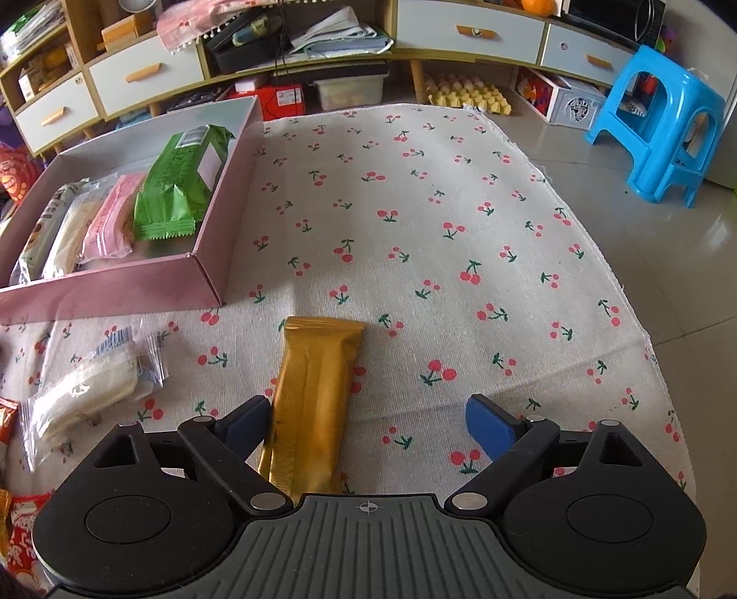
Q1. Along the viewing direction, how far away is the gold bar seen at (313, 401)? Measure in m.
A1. 0.143

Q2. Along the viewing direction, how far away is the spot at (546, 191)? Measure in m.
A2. 0.219

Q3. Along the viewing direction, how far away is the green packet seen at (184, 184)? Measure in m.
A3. 0.180

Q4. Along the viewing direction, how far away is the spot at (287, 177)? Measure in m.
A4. 0.239

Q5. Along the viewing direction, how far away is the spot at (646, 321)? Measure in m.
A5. 0.555

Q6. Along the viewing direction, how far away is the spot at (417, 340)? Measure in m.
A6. 0.169

